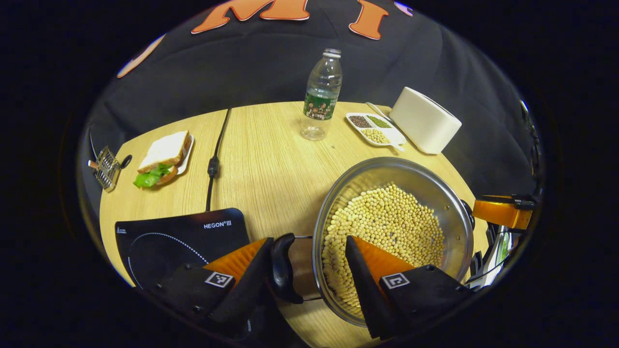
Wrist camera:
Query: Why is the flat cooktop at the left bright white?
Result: The flat cooktop at the left is actually black, not white.
Query: please estimate depth for the steel pot at (377, 174)
A rough figure will do.
Result: About 8 in.
Query: Guess how far the point at (287, 98) is from the lens. A rough figure will do.
Result: About 17 in.
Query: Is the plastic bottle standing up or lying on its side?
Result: Standing upright
Query: Do you think the white toaster at (424, 121) or the point at (342, 180) is closer to the camera?
Result: The point at (342, 180).
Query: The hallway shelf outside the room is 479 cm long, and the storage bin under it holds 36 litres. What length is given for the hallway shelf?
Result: The hallway shelf is given as 479 cm long.
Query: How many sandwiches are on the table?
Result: Just one
